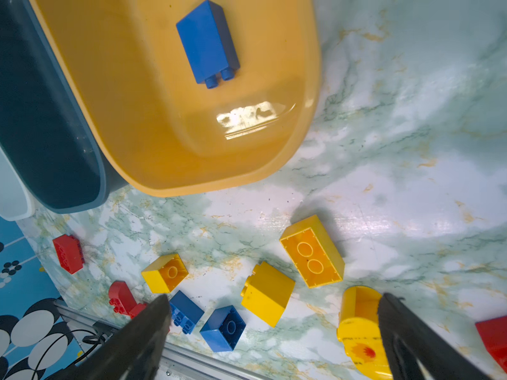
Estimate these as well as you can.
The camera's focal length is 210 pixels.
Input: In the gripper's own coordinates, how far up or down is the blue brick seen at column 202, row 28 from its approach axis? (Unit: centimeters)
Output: Up: 11.2 cm.
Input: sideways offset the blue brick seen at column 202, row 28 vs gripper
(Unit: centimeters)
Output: Left: 4.4 cm.
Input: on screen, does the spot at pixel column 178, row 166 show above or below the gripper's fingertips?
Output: Above.
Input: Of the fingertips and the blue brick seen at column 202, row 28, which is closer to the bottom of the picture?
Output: The fingertips.
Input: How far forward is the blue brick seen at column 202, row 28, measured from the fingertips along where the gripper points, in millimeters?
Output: About 108 mm.
